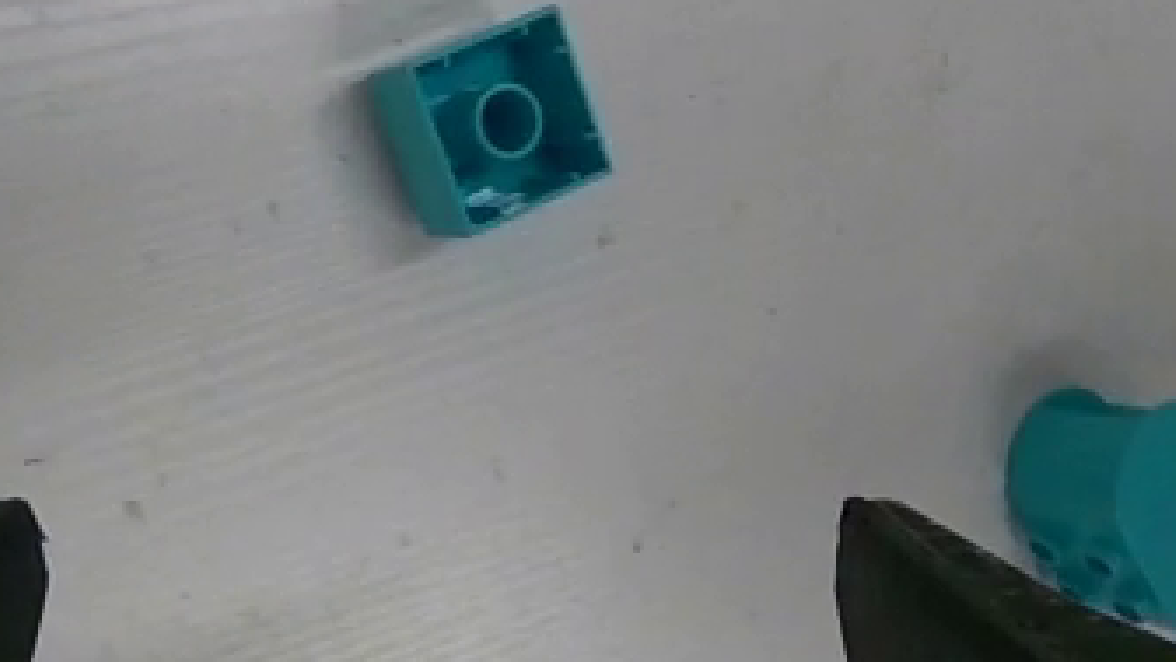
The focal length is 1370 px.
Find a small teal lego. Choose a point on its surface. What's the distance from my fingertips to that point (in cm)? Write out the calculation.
Where the fingertips would meet: pixel (428, 530), depth ≈ 14.9 cm
Small teal lego: pixel (491, 131), depth ≈ 24.5 cm
Ahead = object depth - fingertip depth = 24.5 - 14.9 = 9.6 cm
Right of the fingertips ≈ 0.8 cm
Down from the fingertips ≈ -6.1 cm
Total distance = √(ahead² + right² + down²) = √(9.6² + 0.8² + (-6.1)²) = 11.4 cm
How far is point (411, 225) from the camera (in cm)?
25.4
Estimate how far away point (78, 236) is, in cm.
22.9
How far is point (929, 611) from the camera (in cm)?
12.0
